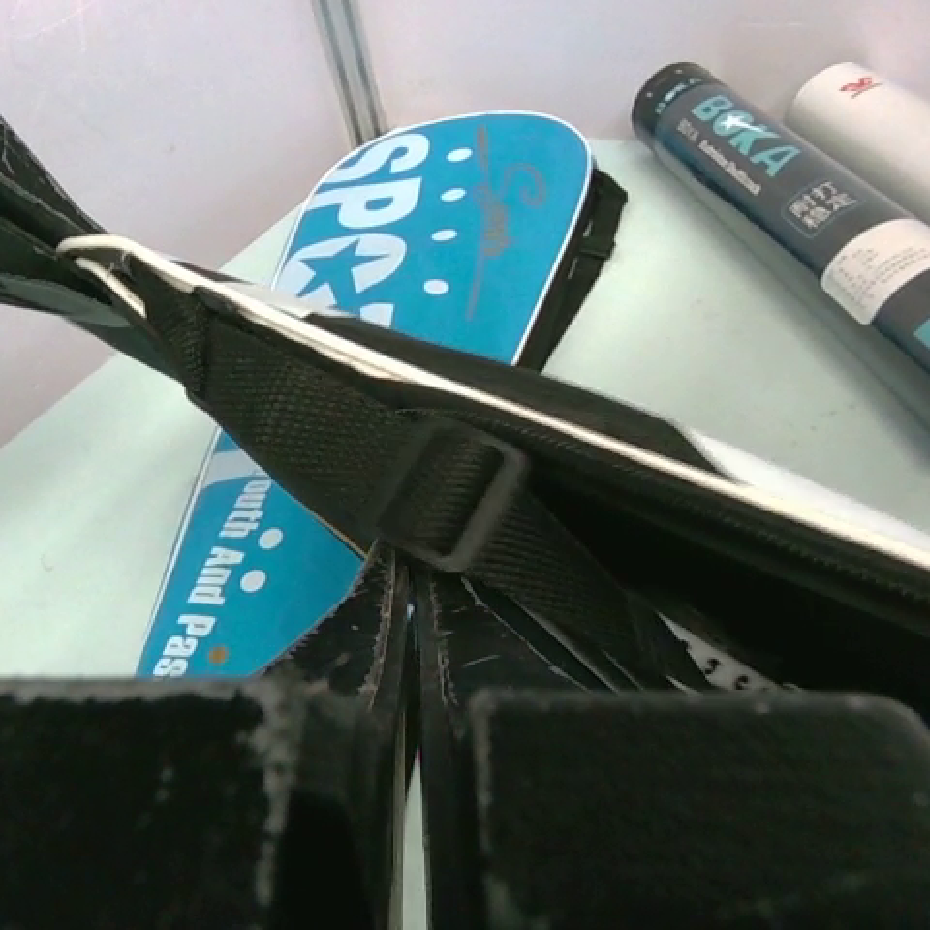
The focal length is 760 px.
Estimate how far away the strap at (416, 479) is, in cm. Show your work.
True size ~ 2.3 cm
Edge pixels: (382, 539), (449, 421)
Size in the image = sqrt((449 - 382)**2 + (539 - 421)**2) = 136 px
Distance from the camera = focal length * true size / size in the image = 760 * 2.3 / 136 = 12.9 cm
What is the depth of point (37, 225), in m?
0.196
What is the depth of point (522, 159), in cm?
60.5
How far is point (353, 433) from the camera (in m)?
0.136
